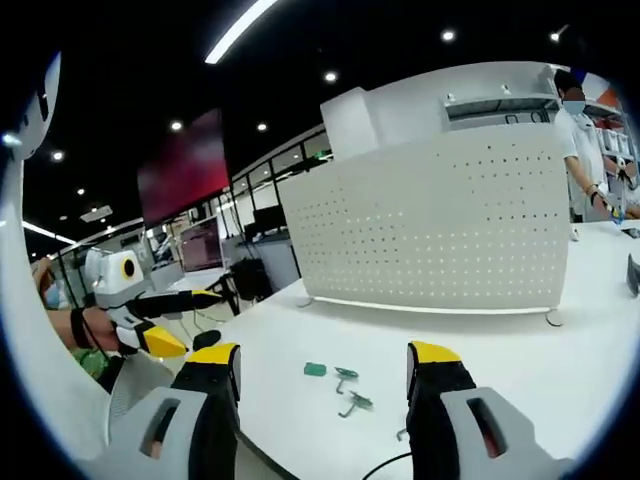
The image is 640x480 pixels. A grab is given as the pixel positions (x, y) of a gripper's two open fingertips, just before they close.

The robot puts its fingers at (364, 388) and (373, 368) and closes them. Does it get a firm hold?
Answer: No

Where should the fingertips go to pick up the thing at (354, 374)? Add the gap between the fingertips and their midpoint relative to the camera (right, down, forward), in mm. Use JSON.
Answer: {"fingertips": [[340, 384], [351, 365]], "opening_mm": 48, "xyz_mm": [39, 221, 317]}

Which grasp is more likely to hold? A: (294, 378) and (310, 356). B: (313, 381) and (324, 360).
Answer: B

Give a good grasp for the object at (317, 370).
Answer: [[307, 380], [321, 359]]

